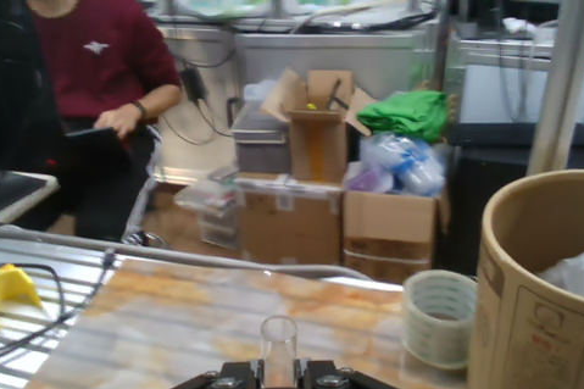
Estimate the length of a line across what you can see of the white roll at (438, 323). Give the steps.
Actual span ~ 11.1 cm
Opposite edges: (436, 365), (441, 271)
Apparent span = sqrt((441 - 436)**2 + (365 - 271)**2) = 94 px
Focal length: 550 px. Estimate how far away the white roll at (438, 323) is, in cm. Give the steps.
Distance from the camera = focal length * actual span / apparent span = 550 * 11.1 / 94 = 64.9 cm
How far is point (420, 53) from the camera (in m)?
1.918
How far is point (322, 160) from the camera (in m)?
1.869
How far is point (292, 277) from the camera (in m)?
0.759
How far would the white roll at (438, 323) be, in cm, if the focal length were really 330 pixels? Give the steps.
Distance from the camera = focal length * actual span / apparent span = 330 * 11.1 / 94 = 39.0 cm
